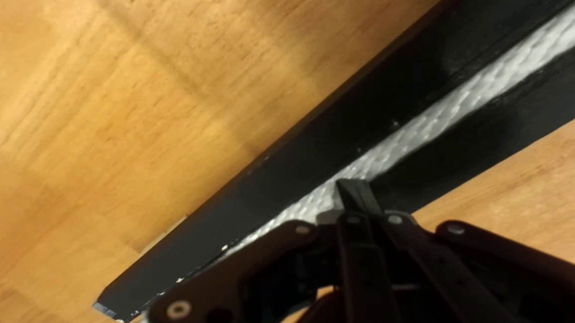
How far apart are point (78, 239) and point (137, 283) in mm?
104

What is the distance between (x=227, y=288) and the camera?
0.09 m

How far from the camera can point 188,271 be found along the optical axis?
0.21 metres

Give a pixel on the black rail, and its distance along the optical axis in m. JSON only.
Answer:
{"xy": [287, 179], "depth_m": 0.176}

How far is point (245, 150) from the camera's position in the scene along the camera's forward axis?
23.2 centimetres

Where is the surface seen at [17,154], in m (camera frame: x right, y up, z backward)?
(-0.190, 0.005, -0.258)

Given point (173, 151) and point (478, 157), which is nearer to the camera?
point (478, 157)

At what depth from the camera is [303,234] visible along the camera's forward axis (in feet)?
0.38

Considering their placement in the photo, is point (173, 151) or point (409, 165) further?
point (173, 151)

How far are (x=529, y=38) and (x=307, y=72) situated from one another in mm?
103

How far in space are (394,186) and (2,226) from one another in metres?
0.32

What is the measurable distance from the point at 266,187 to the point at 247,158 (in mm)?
59

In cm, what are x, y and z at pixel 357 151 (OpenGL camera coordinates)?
(3.1, 0.4, -16.3)

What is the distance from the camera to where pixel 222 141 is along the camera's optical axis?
23.1 centimetres

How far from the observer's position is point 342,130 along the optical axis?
0.16 meters

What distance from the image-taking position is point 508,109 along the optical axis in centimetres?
14.5

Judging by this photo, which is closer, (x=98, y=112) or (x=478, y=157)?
(x=478, y=157)

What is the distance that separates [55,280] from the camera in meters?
0.33

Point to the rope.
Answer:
[465,102]
